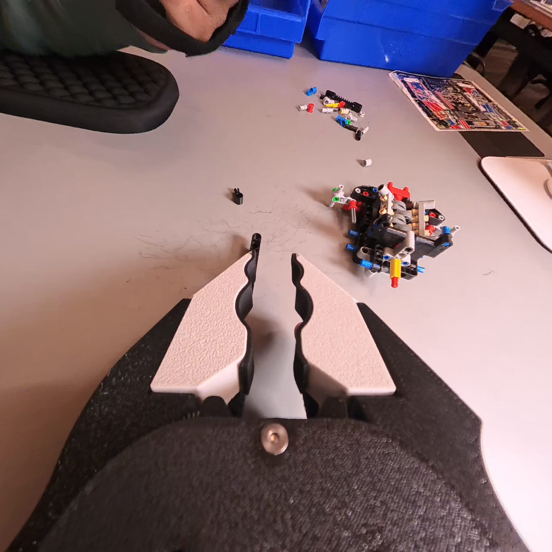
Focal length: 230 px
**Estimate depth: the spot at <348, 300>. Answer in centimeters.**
The spot at <348, 300> sits about 9 cm away.

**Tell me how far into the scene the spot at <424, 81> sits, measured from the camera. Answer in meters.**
I'd estimate 0.42 m.

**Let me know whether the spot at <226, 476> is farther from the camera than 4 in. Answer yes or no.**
No.

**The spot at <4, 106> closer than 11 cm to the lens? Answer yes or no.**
No.

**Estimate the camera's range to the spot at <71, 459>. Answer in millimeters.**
Roughly 49 mm from the viewpoint.

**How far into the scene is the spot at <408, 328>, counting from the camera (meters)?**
That's 0.18 m.

